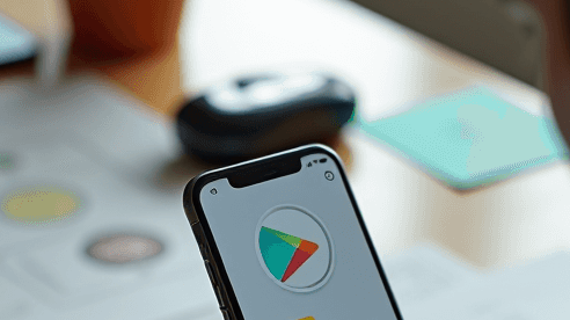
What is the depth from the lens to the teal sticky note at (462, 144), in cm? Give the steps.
Edges: (359, 124), (565, 155)
True size across the line of sight ~ 19.7 cm
Size in the image = sqrt((565 - 359)**2 + (155 - 124)**2) = 208 px
Focal length ~ 1400 px
Distance from the camera = focal length * true size / size in the image = 1400 * 19.7 / 208 = 132.6 cm
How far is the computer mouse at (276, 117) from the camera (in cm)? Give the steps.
Edges: (178, 135), (353, 92)
True size across the line of sight ~ 16.0 cm
Size in the image = sqrt((353 - 178)**2 + (135 - 92)**2) = 180 px
Distance from the camera = focal length * true size / size in the image = 1400 * 16.0 / 180 = 124.4 cm
